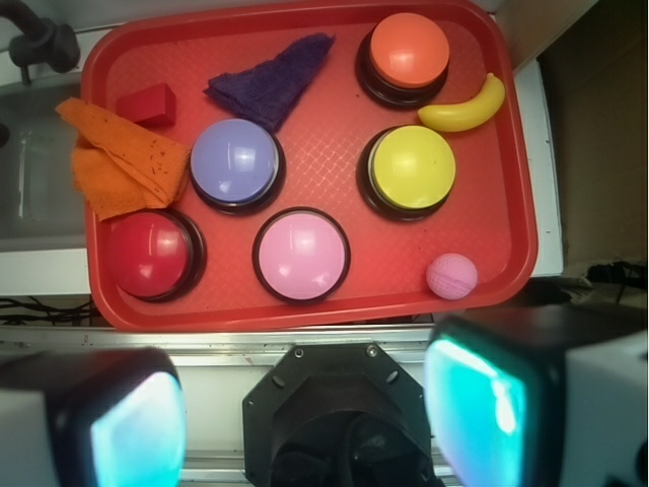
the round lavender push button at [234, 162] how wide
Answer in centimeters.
7.6 cm
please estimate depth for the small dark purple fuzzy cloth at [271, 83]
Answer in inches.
11.8 in
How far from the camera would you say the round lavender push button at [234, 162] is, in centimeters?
27.9 cm
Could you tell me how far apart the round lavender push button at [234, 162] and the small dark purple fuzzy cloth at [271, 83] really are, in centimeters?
8.5 cm
